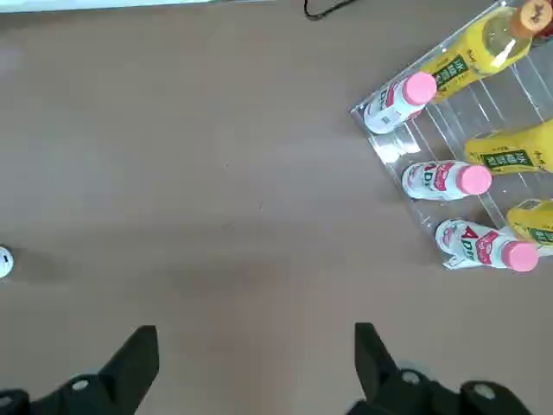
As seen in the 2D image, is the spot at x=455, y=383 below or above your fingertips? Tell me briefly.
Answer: The spot at x=455, y=383 appears below the fingertips in the 2D image.
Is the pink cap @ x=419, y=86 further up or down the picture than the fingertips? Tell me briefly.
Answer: In the picture, the pink cap @ x=419, y=86 appears further up.
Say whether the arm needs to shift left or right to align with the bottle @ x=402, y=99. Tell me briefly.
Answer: Measured against the claw, the bottle @ x=402, y=99 lies right.
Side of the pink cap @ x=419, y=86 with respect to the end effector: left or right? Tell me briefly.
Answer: Measured against the claw, the pink cap @ x=419, y=86 lies right.
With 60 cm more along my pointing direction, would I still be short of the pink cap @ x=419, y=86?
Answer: nope
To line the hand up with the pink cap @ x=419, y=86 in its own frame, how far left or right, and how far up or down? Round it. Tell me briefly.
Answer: It's 19 cm right and 18 cm up.
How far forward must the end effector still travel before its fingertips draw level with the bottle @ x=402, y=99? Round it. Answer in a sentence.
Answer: Counting only the direction the gripper points, the bottle @ x=402, y=99 is ahead of the jaw tips by 31 cm.
